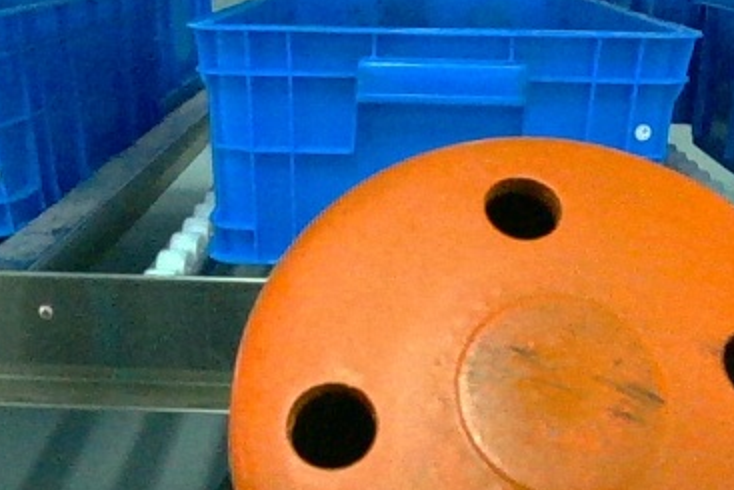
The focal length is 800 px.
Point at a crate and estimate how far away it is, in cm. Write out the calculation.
Position in the image: (339, 83)
Opposite edges: (212, 128), (677, 91)
Size in the image = √((677 - 212)² + (128 - 91)²) = 466 px
Physical size ≈ 29.7 cm
Distance from the camera = focal length · physical size / size in the image = 800 · 29.7 / 466 = 51.0 cm
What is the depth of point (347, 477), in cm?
7.4
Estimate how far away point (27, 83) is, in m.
0.585
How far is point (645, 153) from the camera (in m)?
0.526
